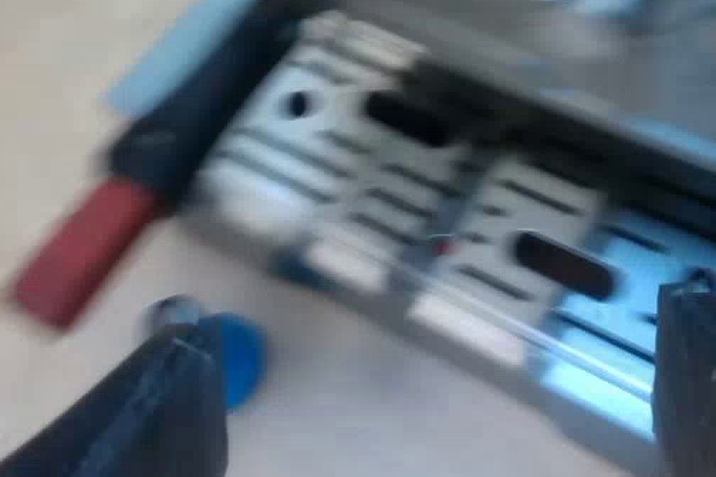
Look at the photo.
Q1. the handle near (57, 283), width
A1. ~2.2 cm

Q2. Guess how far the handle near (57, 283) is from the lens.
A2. ~26.3 cm

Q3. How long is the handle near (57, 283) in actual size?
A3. ~4.8 cm

